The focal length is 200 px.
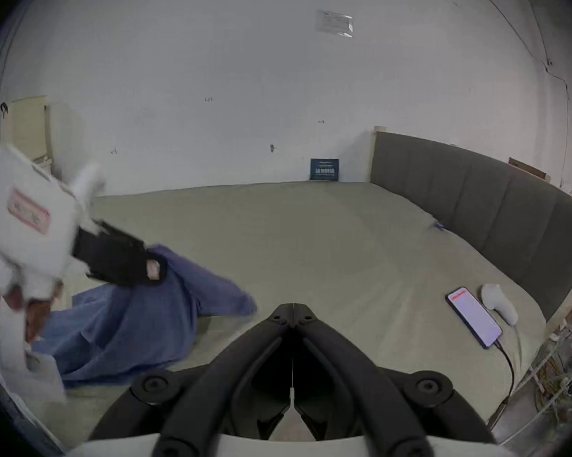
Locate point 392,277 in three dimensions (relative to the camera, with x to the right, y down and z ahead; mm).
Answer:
(234, 112, 390)

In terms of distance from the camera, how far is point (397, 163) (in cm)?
80.1

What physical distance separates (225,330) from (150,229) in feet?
1.57

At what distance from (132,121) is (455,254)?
1542 mm

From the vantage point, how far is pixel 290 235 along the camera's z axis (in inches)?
21.78

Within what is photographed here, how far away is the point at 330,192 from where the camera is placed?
2.895 ft

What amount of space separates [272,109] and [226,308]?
96.1 cm

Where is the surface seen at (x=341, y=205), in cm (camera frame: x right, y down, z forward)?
(21.8, -9.0, 74.6)

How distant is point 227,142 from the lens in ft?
3.12

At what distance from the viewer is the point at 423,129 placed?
1039 mm

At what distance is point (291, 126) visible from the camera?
0.96 metres

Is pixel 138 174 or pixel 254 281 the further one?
pixel 138 174

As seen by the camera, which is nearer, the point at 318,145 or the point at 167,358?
the point at 167,358

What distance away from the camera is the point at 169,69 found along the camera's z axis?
69.2 cm

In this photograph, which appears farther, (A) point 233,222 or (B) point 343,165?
(B) point 343,165

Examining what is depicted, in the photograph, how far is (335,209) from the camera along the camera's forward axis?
2.338 feet

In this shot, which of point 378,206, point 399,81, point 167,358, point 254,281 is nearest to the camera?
point 167,358

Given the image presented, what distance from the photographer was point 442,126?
1032 millimetres

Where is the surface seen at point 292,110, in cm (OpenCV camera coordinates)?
(3.0, -62.0, 92.0)

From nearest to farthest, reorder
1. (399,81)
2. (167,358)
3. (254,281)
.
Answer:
(167,358) < (254,281) < (399,81)

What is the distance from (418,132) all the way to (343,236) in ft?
3.69

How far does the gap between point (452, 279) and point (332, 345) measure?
1.579ft

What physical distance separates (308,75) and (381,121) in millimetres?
521
